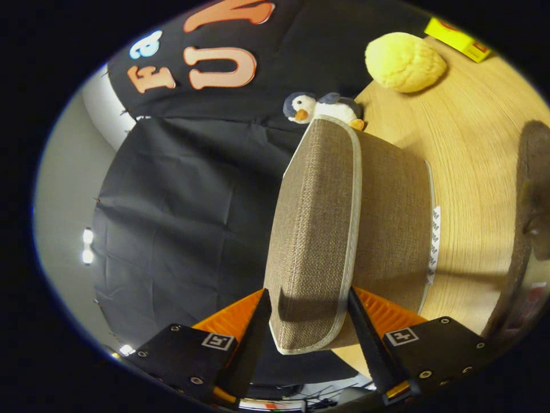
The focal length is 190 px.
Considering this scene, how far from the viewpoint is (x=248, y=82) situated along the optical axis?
629 mm

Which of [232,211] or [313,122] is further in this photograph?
[232,211]

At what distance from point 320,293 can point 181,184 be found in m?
0.988

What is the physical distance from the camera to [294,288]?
130mm

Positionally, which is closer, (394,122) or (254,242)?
(394,122)

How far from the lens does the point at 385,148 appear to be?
189 mm

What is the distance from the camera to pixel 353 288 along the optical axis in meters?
0.132

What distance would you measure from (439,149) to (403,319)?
0.268 metres

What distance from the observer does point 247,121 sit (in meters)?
0.923

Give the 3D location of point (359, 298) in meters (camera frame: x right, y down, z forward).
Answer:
(0.059, 0.078, 0.112)

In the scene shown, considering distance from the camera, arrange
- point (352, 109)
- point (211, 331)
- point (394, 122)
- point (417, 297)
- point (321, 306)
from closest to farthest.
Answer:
1. point (211, 331)
2. point (321, 306)
3. point (417, 297)
4. point (394, 122)
5. point (352, 109)

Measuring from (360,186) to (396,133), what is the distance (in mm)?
252

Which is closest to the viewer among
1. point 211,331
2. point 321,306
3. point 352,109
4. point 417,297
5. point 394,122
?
point 211,331

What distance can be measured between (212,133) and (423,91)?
0.992m

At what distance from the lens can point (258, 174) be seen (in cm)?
95.7

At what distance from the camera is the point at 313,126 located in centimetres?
17.9

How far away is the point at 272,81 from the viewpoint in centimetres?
61.4

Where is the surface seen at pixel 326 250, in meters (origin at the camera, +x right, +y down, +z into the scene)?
(0.040, 0.040, 0.139)

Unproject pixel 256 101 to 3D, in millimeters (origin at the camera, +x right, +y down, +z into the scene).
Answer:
(-114, -581, 779)

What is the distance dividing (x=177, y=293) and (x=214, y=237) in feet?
1.348

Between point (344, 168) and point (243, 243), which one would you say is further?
point (243, 243)

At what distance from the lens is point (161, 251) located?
826 mm

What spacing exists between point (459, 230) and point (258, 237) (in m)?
0.804
